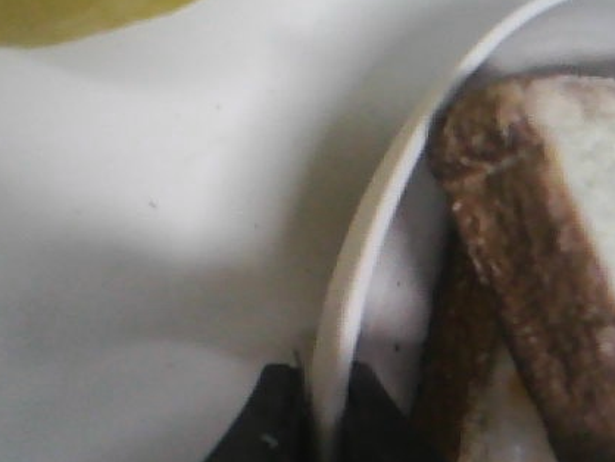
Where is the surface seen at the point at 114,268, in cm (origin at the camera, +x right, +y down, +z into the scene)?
(-3.4, 0.7, 12.6)

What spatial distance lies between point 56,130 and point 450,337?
84 mm

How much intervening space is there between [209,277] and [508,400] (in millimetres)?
63

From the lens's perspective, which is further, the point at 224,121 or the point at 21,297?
the point at 224,121

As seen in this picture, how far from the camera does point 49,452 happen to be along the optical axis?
117 mm

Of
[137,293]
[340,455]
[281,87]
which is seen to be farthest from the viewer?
[281,87]

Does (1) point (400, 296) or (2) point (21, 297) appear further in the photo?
(1) point (400, 296)

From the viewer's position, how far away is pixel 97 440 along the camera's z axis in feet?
0.40

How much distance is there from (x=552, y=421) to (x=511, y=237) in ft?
0.10

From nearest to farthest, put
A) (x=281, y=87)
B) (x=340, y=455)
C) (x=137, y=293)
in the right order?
(x=340, y=455)
(x=137, y=293)
(x=281, y=87)

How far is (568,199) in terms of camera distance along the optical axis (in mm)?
119

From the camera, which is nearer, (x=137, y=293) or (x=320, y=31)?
(x=137, y=293)

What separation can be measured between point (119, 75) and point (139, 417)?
0.198 feet

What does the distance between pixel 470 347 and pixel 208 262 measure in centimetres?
5.4

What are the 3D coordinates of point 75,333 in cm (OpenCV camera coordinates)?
(-3.9, 1.7, 12.1)

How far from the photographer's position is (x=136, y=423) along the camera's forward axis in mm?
127

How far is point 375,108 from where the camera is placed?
172mm

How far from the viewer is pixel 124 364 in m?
0.13

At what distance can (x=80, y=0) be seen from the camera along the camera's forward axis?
0.08 meters

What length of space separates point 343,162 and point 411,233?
2.7cm

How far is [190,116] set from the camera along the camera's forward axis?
137 millimetres

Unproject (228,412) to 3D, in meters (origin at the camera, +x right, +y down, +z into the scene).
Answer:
(-0.015, 0.035, 0.140)

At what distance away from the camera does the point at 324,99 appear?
16.0 cm
